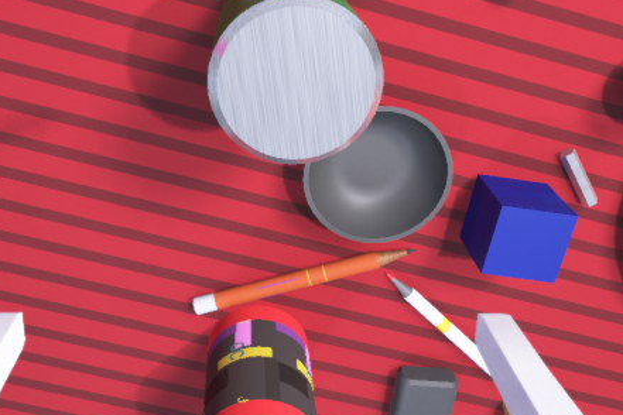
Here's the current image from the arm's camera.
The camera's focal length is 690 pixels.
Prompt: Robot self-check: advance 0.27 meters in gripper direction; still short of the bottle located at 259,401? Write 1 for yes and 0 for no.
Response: 0

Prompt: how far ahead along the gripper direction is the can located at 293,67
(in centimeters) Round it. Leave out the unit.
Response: 18

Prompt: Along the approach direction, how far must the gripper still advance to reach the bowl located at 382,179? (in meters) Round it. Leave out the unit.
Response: 0.29

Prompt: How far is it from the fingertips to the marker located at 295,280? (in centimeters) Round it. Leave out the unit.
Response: 32

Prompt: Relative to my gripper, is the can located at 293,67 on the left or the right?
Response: right

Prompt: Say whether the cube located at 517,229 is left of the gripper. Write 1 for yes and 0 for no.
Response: 0

